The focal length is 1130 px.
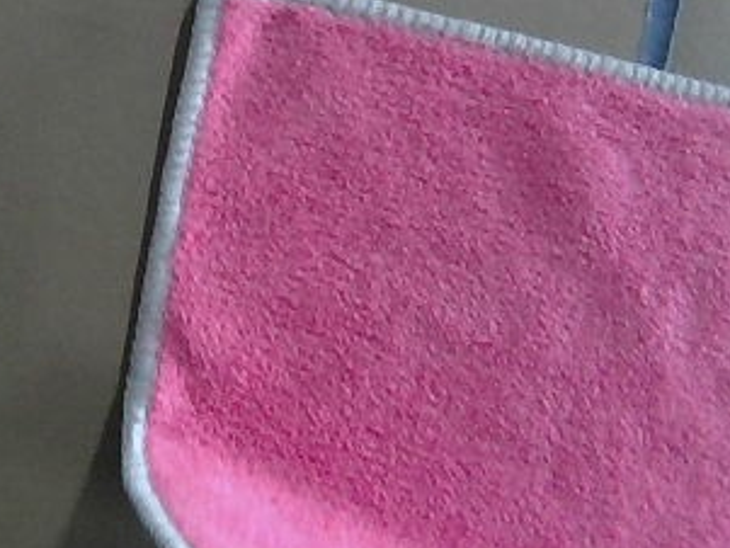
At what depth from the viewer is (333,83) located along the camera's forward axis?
10.36 inches

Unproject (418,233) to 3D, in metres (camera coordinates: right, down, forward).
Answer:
(0.012, -0.009, 0.266)

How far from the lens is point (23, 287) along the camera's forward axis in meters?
0.243

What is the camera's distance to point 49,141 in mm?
247

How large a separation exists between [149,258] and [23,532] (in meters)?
0.065

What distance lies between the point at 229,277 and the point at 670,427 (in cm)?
11.3

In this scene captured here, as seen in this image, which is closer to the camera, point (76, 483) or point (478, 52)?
point (76, 483)

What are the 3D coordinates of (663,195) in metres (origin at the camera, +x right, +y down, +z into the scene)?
(0.072, -0.020, 0.285)

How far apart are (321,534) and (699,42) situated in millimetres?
156

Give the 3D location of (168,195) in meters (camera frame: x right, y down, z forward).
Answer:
(-0.044, -0.018, 0.252)

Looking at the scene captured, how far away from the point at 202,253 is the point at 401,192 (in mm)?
49

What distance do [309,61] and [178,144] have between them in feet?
0.121

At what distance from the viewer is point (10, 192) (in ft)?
0.798

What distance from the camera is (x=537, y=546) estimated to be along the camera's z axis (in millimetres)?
270

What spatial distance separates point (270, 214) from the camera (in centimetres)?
25.7

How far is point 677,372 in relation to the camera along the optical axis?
284 mm

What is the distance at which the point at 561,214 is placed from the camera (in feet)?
0.909

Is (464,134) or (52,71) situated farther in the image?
(464,134)

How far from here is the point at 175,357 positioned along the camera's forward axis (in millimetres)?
249

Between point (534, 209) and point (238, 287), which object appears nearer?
point (238, 287)

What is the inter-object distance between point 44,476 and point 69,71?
91 millimetres
